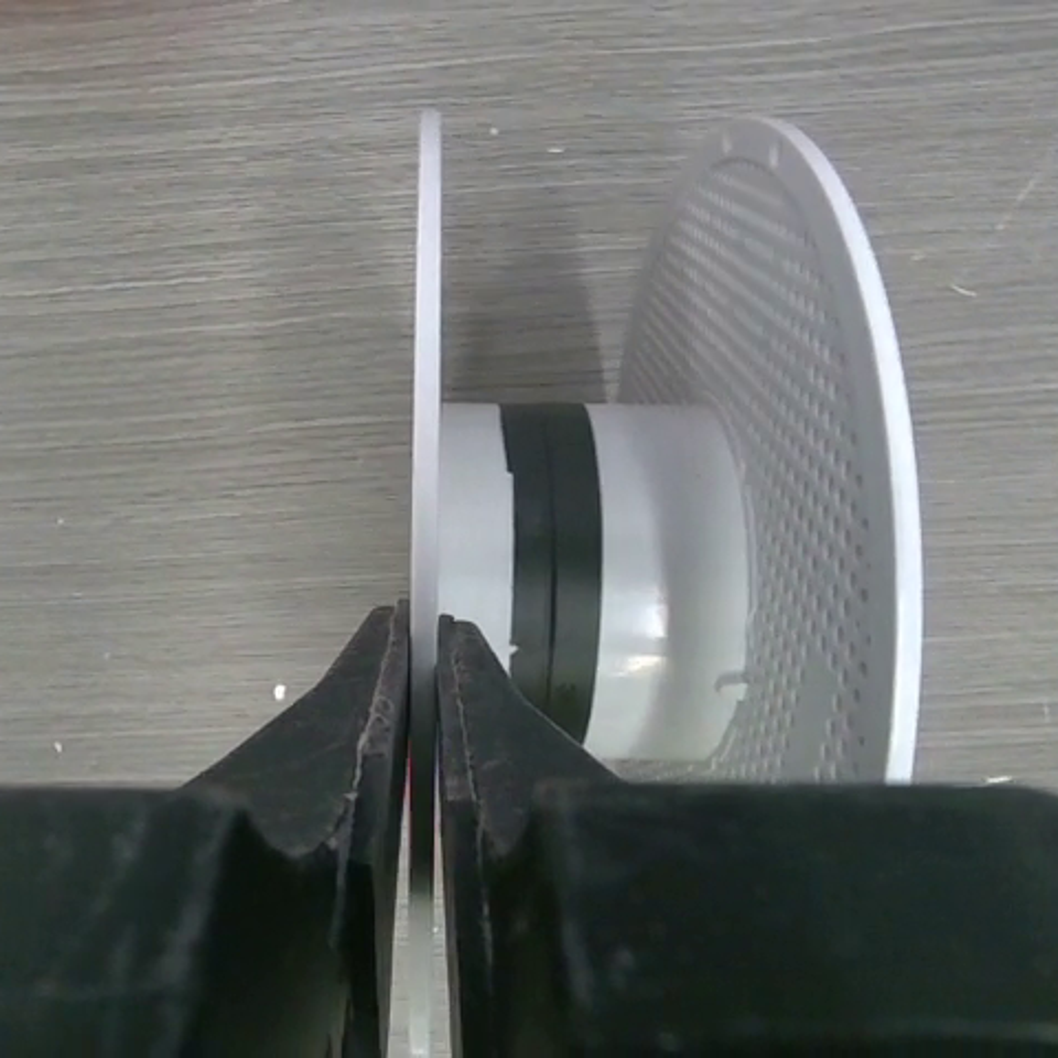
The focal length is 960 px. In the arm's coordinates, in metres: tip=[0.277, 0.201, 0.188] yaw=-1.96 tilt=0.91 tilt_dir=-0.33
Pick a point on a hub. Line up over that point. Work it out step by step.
Hub: at (627, 571)
Where the gripper would land: (419, 640)
Error right in the image ~ 0.037 m
Error up in the image ~ 0.011 m
Image right, in the arm's axes = (cos(yaw), sin(yaw)) = (cos(-1.96), sin(-1.96)) = (-0.379, -0.925)
Image up, in the arm's axes = (-sin(yaw), cos(yaw)) = (0.925, -0.379)
Move = error right * image right + error up * image up = 0.037 * (-0.379, -0.925) + 0.011 * (0.925, -0.379) = (-0.004, -0.038) m
Target = tip + move = (0.277, 0.201) + (-0.004, -0.038) = (0.273, 0.163) m
Length of the move = sqrt((-0.004)**2 + (-0.038)**2) = 0.038 m
Lined up before the move (within 0.02 m)? 0.038 >= 0.02, so no
